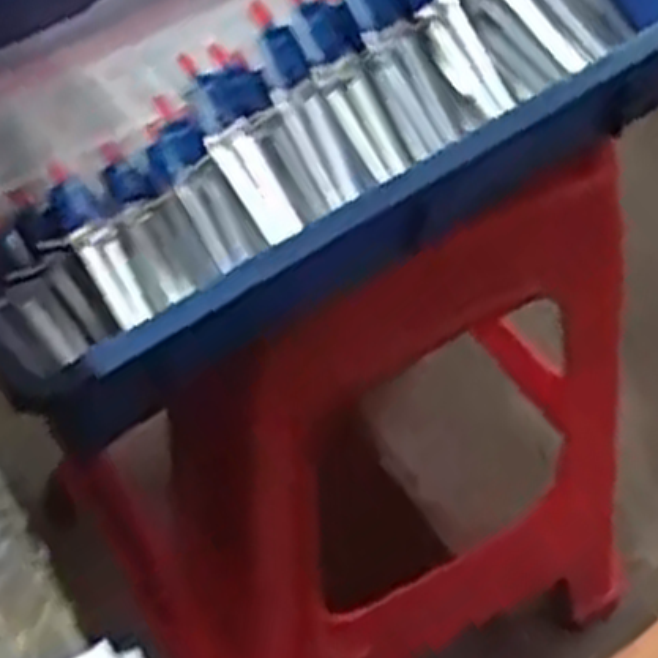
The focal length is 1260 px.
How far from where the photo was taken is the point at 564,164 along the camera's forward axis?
669 millimetres

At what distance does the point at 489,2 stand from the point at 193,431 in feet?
0.930

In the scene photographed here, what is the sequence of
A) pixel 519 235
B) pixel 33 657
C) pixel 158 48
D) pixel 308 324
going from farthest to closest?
pixel 158 48 > pixel 519 235 > pixel 308 324 > pixel 33 657

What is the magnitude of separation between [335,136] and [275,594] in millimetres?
283

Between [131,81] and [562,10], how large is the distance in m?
0.262

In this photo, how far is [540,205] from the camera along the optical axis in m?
0.680

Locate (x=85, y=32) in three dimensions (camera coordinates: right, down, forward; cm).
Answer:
(-14.6, -17.8, 74.2)

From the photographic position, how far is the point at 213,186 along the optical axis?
65.2cm

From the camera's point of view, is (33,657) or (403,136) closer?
(33,657)

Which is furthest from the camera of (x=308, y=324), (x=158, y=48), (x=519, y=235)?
(x=158, y=48)

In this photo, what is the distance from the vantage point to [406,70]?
2.203 feet

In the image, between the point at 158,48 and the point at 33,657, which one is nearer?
the point at 33,657

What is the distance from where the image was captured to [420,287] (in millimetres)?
657

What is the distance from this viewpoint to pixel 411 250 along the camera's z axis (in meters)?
0.625

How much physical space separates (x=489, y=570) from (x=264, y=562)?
210 millimetres

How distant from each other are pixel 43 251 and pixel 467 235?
218mm

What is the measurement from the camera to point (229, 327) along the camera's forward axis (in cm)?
55.9

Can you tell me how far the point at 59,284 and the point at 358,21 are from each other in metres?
0.221

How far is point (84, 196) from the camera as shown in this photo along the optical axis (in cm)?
65.4

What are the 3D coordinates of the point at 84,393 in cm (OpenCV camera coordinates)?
(-10.3, 2.7, 52.9)

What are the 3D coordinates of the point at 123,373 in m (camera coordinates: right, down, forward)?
(-0.087, 0.019, 0.532)

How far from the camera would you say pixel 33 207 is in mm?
658
